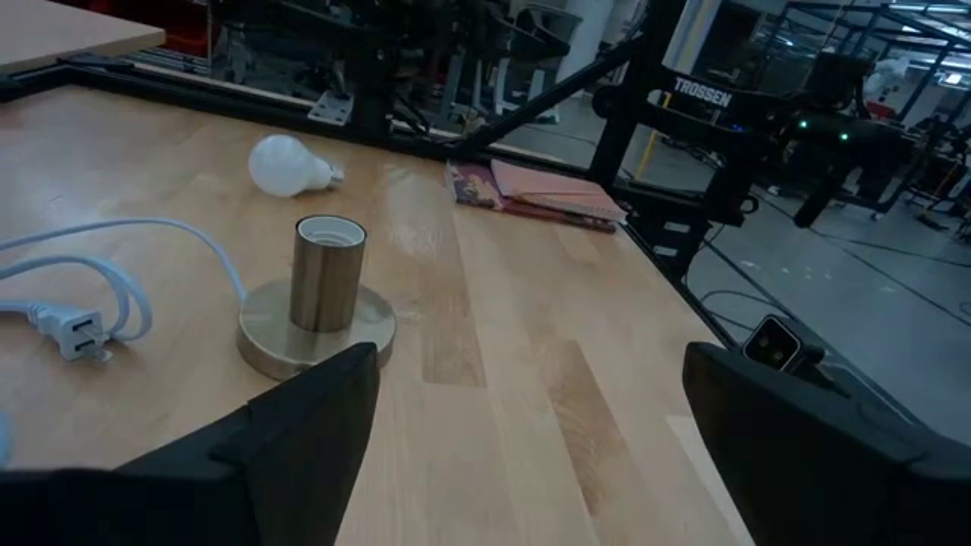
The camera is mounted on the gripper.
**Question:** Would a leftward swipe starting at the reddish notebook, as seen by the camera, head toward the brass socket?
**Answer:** Yes

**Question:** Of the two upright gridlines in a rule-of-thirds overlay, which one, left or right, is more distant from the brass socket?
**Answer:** Right

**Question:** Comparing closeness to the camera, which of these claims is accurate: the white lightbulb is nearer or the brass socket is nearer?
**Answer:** The brass socket is nearer

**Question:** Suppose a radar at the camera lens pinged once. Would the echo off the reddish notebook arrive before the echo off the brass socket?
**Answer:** No

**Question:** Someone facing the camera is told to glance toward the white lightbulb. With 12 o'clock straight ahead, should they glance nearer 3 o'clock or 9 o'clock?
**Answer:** 3 o'clock

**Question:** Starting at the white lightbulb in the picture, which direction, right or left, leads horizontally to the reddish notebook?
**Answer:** Right

